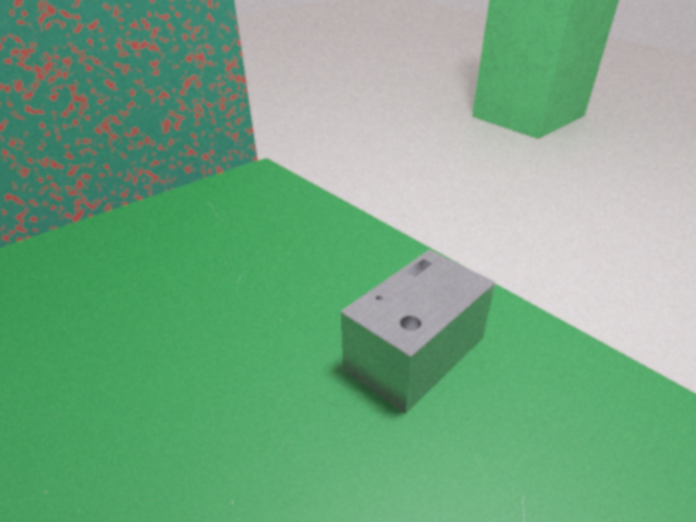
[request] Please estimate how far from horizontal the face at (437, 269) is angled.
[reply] 1 degree
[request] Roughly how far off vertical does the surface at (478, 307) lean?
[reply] 1 degree
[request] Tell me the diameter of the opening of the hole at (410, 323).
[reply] 0.02 m
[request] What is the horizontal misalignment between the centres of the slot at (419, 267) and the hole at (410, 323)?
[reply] 0.08 m
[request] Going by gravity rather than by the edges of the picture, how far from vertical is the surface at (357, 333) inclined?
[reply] 0 degrees
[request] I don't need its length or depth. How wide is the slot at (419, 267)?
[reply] 0.01 m
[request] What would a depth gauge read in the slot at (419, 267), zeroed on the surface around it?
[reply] 0.01 m
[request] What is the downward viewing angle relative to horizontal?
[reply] 36 degrees
